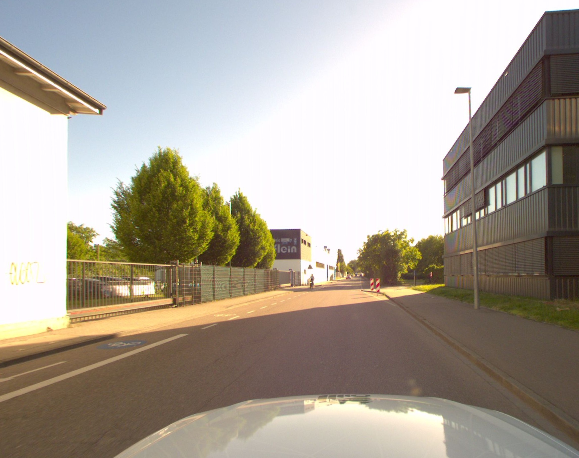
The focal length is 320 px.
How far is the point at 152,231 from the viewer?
16.4 meters

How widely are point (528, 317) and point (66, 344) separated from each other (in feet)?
40.8

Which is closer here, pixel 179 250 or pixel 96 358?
pixel 96 358

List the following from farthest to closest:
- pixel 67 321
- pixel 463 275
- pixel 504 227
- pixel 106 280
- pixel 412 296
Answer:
pixel 463 275 > pixel 412 296 > pixel 504 227 > pixel 106 280 > pixel 67 321

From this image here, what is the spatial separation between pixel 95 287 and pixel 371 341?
9.79 metres

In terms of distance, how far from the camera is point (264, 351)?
6.60m

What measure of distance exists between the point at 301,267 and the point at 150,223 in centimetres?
3266

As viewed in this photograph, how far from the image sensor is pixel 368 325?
9.36 m

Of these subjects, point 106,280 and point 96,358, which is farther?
point 106,280

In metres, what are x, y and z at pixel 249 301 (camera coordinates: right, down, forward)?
(-2.30, 4.38, 19.87)

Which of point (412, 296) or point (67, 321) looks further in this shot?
point (412, 296)

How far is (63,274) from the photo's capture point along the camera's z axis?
10341mm

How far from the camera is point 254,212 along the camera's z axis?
90.7ft

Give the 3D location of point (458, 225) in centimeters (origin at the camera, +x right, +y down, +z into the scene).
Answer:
(1315, -31, 2380)

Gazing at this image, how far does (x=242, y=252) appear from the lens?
2600cm

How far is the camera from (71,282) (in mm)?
11227

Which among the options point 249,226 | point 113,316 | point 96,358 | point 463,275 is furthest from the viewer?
point 249,226

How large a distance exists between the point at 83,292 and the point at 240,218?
52.2ft

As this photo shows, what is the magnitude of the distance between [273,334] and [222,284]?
1294 centimetres

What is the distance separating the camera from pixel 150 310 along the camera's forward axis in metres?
16.1

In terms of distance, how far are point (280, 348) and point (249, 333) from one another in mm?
2344

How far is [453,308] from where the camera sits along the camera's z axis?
40.5 feet

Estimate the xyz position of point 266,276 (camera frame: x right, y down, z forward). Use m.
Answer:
(-1.93, 4.42, 30.22)
